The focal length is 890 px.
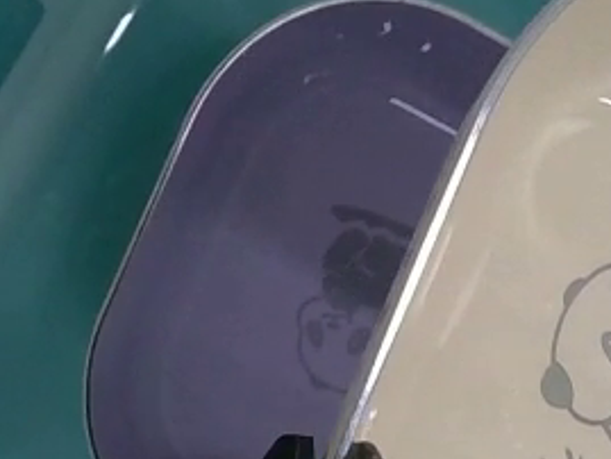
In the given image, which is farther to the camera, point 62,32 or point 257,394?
point 62,32

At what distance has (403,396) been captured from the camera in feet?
0.48

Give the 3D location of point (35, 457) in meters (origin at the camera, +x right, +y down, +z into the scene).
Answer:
(-0.076, 0.064, 0.248)

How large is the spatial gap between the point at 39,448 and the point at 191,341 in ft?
0.23

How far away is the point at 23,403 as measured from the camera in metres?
0.25

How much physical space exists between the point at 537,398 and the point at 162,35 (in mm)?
153

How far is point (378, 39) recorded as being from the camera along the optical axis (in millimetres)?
230

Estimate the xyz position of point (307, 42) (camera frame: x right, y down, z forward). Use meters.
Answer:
(0.001, -0.045, 0.227)

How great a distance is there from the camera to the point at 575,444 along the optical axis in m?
0.15

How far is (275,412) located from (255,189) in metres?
0.06

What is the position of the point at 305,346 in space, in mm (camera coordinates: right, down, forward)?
(0, 29, 221)

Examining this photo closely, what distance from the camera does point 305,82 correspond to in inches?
9.15

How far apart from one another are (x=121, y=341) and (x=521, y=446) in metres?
0.10

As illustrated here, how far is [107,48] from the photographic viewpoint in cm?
24.9

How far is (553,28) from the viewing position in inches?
5.52

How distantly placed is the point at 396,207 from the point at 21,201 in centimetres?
10.0

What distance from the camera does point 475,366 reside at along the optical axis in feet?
0.47

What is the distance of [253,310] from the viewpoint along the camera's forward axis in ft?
0.72

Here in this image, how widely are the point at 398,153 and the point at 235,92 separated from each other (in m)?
0.05

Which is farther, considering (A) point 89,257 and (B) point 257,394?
(A) point 89,257
